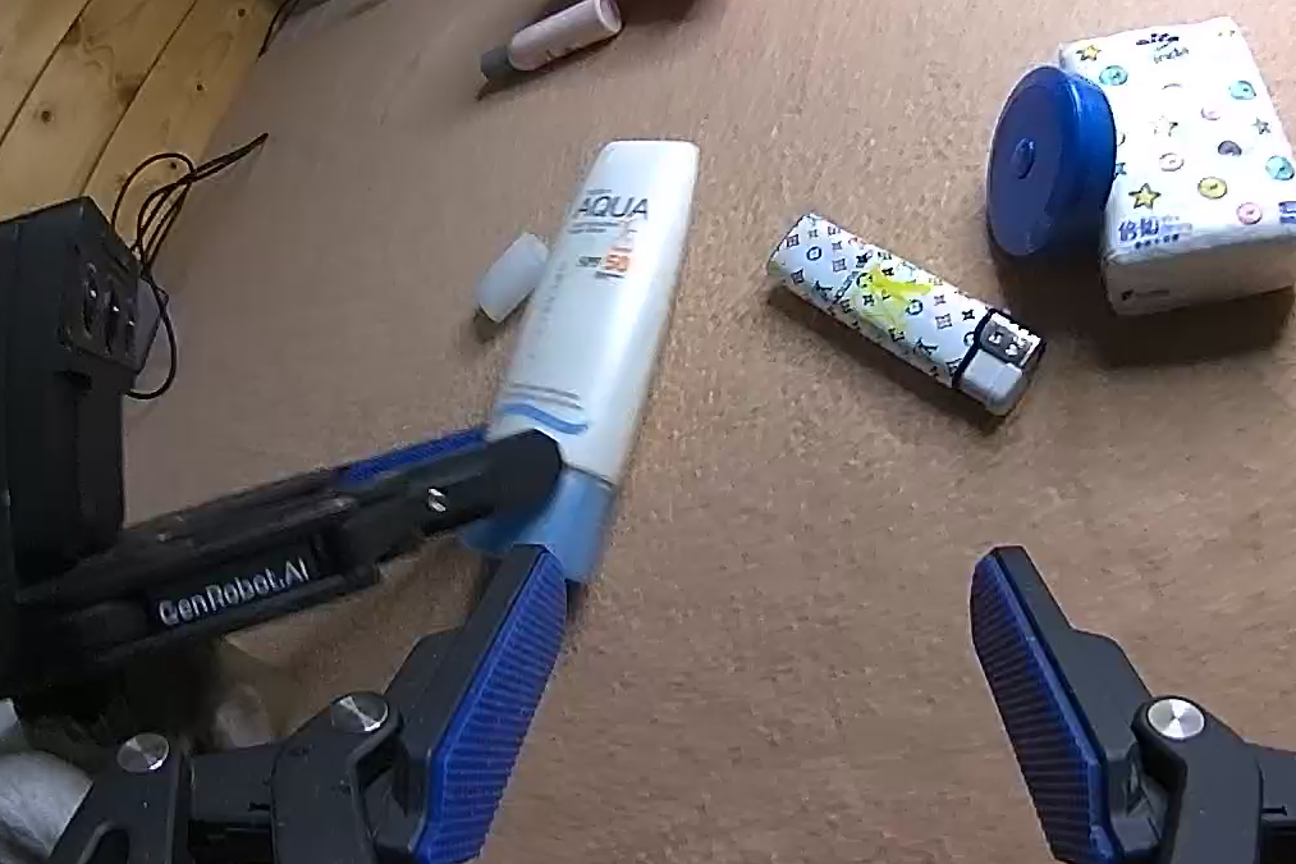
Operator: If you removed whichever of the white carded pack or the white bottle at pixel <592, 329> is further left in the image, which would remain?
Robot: the white carded pack
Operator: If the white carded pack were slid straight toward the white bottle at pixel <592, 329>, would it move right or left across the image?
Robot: left
